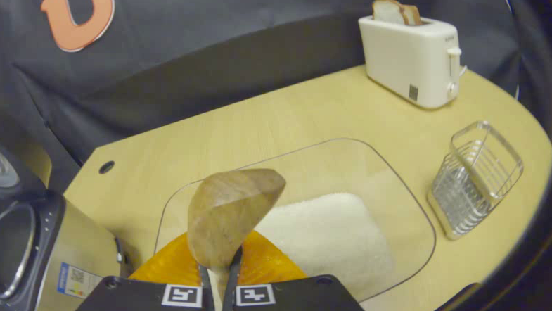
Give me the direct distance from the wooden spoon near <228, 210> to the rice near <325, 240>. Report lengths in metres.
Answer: 0.189 metres.
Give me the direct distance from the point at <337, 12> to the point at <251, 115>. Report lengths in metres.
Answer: 0.356 metres.
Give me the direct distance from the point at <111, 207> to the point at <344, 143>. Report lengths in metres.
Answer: 0.437 metres.
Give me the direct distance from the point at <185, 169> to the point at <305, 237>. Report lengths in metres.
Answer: 0.262 metres.
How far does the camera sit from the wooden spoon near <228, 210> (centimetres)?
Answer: 8.7 centimetres.
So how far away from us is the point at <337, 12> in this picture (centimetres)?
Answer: 43.8 centimetres.
